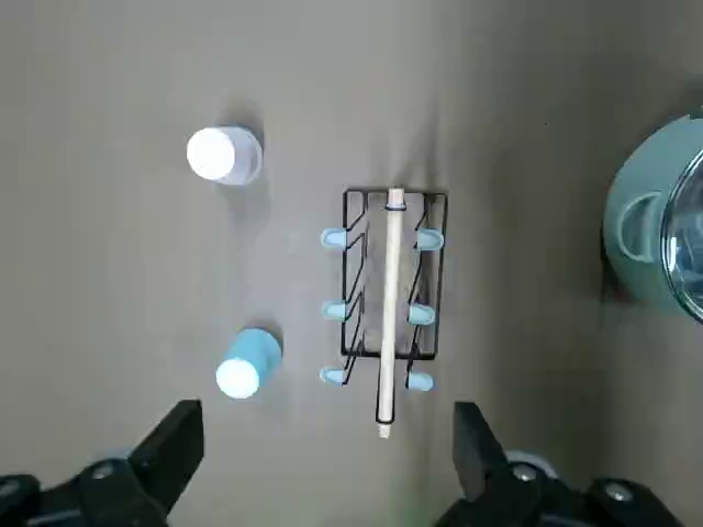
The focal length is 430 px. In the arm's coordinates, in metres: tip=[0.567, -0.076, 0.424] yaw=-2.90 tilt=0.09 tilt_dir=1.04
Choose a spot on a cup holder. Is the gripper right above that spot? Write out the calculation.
Cup holder: at (390, 286)
Where the gripper would land: (372, 247)
Error right in the image ≈ 0.023 m
Error up in the image ≈ -0.011 m
Image right, in the arm's axes = (cos(yaw), sin(yaw)) = (cos(-2.90), sin(-2.90)) = (-0.971, -0.239)
Image up, in the arm's axes = (-sin(yaw), cos(yaw)) = (0.239, -0.971)
Move = error right * image right + error up * image up = 0.023 * (-0.971, -0.239) + (-0.011) * (0.239, -0.971) = (-0.025, 0.005) m
Target = tip + move = (0.567, -0.076) + (-0.025, 0.005) = (0.542, -0.071) m
Length of the move = sqrt((-0.025)^2 + 0.005^2) = 0.025 m
Lined up (within 0.02 m)? 0.025 >= 0.02, so no
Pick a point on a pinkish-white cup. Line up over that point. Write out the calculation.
Pinkish-white cup: at (225, 155)
Where the gripper would land: (372, 247)
Error right in the image ≈ -0.165 m
Error up in the image ≈ 0.117 m
Image right, in the arm's axes = (cos(yaw), sin(yaw)) = (cos(-2.90), sin(-2.90)) = (-0.971, -0.239)
Image up, in the arm's axes = (-sin(yaw), cos(yaw)) = (0.239, -0.971)
Move = error right * image right + error up * image up = -0.165 * (-0.971, -0.239) + 0.117 * (0.239, -0.971) = (0.188, -0.074) m
Target = tip + move = (0.567, -0.076) + (0.188, -0.074) = (0.755, -0.150) m
Length of the move = sqrt(0.188^2 + (-0.074)^2) = 0.202 m
Lined up before the move (within 0.02 m)? 0.202 >= 0.02, so no
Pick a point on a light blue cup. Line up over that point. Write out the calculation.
Light blue cup: at (250, 362)
Where the gripper would land: (372, 247)
Error right in the image ≈ -0.147 m
Error up in the image ≈ -0.134 m
Image right, in the arm's axes = (cos(yaw), sin(yaw)) = (cos(-2.90), sin(-2.90)) = (-0.971, -0.239)
Image up, in the arm's axes = (-sin(yaw), cos(yaw)) = (0.239, -0.971)
Move = error right * image right + error up * image up = -0.147 * (-0.971, -0.239) + (-0.134) * (0.239, -0.971) = (0.111, 0.165) m
Target = tip + move = (0.567, -0.076) + (0.111, 0.165) = (0.678, 0.089) m
Length of the move = sqrt(0.111^2 + 0.165^2) = 0.199 m
Lined up before the move (within 0.02 m)? 0.199 >= 0.02, so no
